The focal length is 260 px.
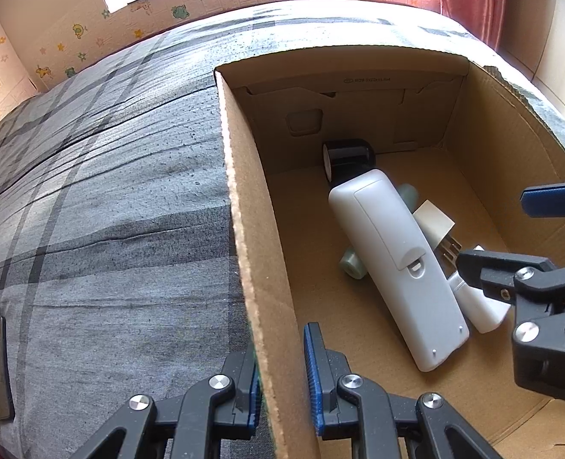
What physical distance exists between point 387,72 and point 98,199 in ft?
1.098

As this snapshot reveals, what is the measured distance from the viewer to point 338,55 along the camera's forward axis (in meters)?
0.155

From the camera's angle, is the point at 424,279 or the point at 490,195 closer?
the point at 424,279

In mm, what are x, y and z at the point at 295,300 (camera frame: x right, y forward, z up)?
(9, 174, -48)

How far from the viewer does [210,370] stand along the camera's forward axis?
15.5 cm

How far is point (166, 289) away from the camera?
0.634 feet

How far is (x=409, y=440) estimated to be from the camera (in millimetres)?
54

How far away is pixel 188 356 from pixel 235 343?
0.036 m

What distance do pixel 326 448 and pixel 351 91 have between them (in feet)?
0.825

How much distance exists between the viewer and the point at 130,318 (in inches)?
7.17

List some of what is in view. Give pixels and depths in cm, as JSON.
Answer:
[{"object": "white remote", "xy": [399, 267], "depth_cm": 14.2}, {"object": "bed cover", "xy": [94, 181], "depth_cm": 29.3}, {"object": "black cylinder", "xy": [350, 156], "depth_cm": 20.1}, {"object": "open cardboard box", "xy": [244, 233], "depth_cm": 8.0}]

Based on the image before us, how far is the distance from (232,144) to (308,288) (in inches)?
4.43

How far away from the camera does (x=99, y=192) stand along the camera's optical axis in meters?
0.278

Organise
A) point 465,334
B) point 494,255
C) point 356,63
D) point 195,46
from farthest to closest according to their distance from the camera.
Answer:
1. point 195,46
2. point 356,63
3. point 465,334
4. point 494,255

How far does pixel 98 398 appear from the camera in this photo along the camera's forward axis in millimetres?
142

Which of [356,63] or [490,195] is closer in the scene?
[356,63]

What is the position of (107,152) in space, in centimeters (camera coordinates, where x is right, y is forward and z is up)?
(-26.1, 32.4, 12.5)

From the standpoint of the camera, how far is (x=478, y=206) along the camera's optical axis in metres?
0.199
